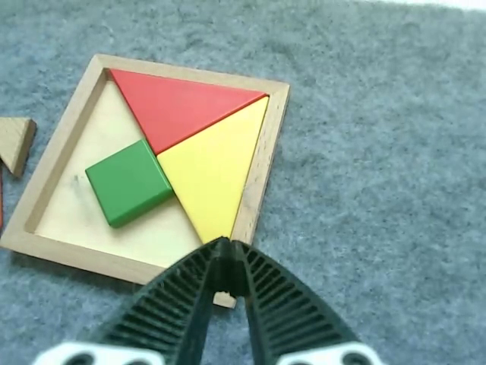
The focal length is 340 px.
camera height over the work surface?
160 millimeters
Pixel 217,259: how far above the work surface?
48 millimeters
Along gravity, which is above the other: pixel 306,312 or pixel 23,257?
Pixel 306,312
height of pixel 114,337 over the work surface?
75 millimeters
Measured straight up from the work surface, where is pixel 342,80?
0 millimeters
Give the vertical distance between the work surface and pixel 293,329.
69 millimeters
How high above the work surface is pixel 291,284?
57 millimeters
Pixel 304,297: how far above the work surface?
61 millimeters
